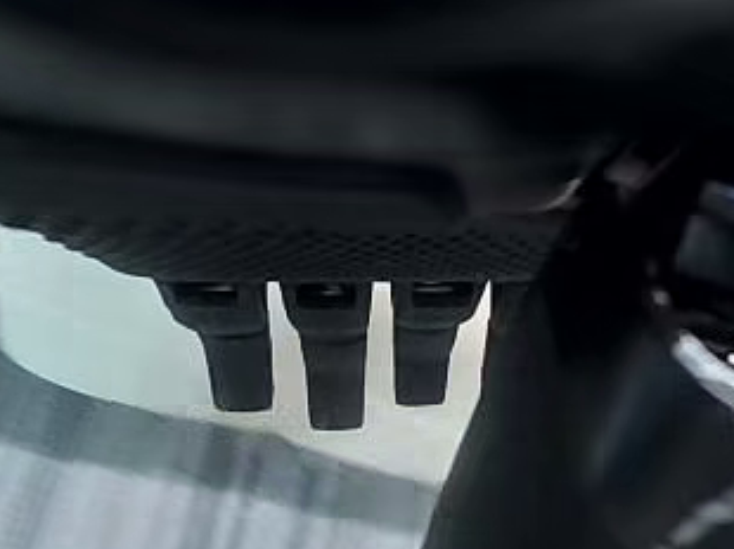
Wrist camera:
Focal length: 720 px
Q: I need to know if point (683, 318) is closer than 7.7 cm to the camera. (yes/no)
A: yes
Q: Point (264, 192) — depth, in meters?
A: 0.064 m
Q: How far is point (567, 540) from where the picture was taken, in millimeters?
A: 60 mm
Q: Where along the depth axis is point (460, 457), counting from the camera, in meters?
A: 0.076 m
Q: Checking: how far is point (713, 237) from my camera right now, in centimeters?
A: 5.6 cm
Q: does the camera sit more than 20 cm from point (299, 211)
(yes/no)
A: no
